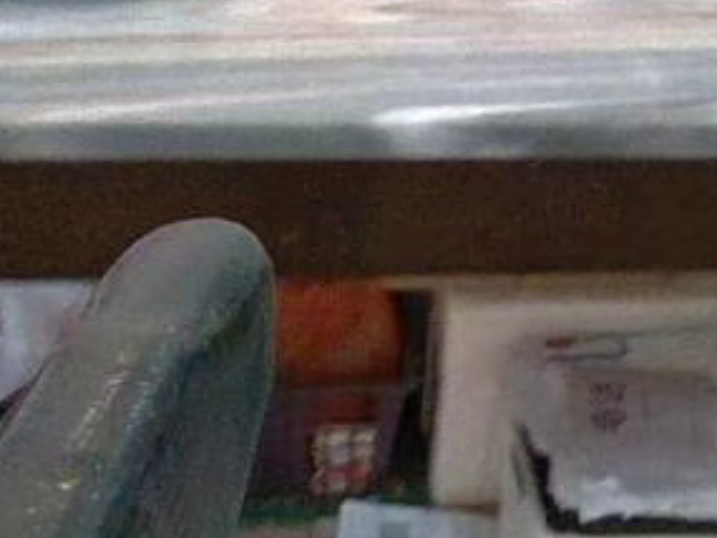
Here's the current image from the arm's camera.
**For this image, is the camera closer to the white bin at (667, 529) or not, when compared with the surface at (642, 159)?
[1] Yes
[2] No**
2

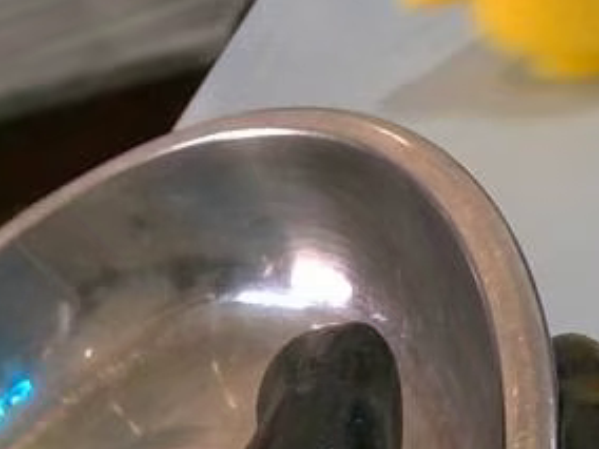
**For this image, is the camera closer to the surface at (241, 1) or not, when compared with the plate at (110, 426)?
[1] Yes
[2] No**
2

